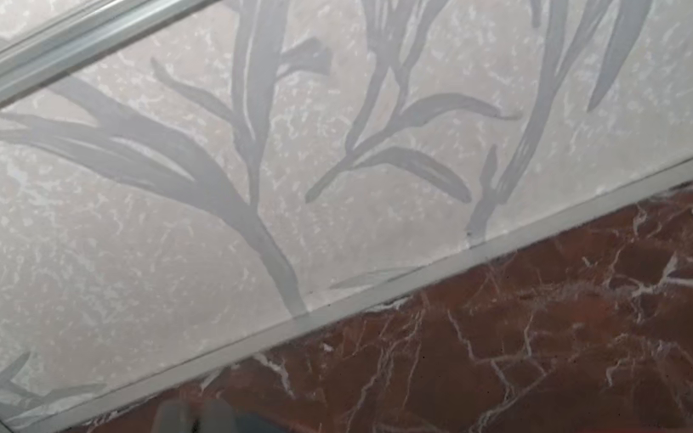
Please report the distance between the lens and the spot at (219, 236). (Unit: cm)
about 58.1 cm
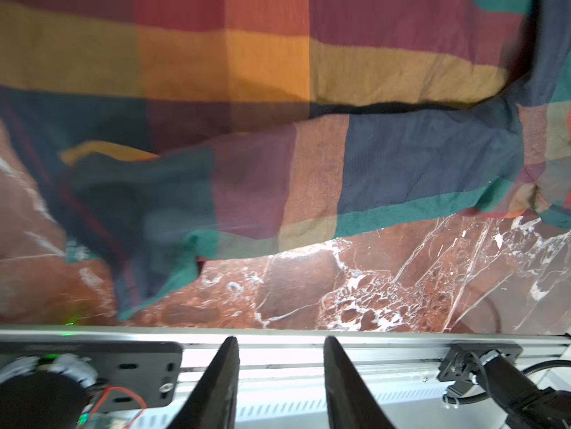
Please report the distance between the lens and the spot at (238, 80). (Unit: cm)
about 14.8 cm
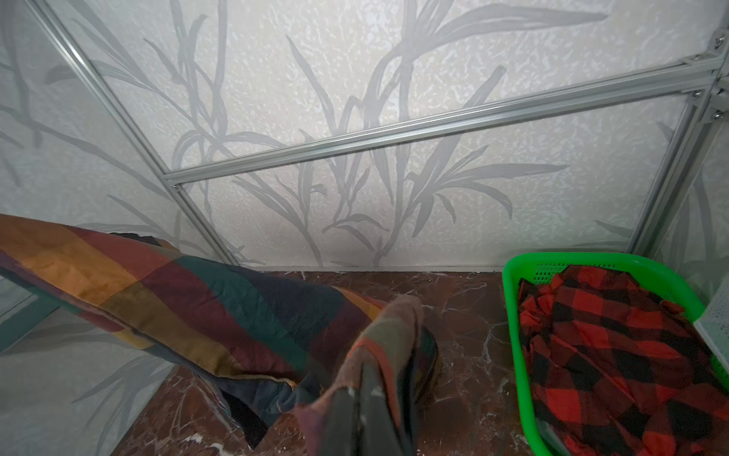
Please report the distance between the lens and the spot at (581, 56). (Unit: cm)
about 40.7 cm
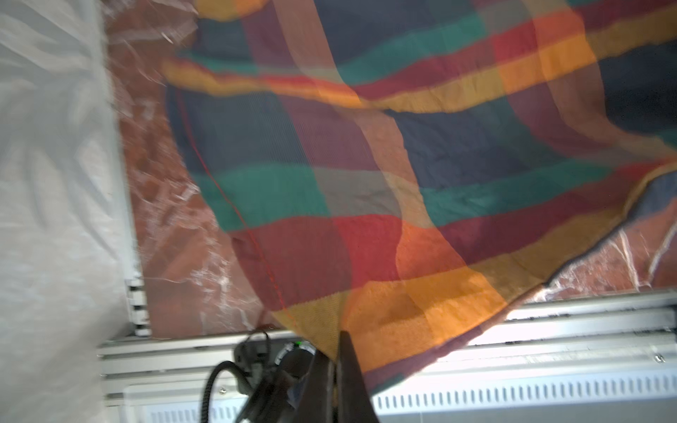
Please report the distance between the lens and the spot at (265, 75). (Unit: cm)
about 29.7 cm
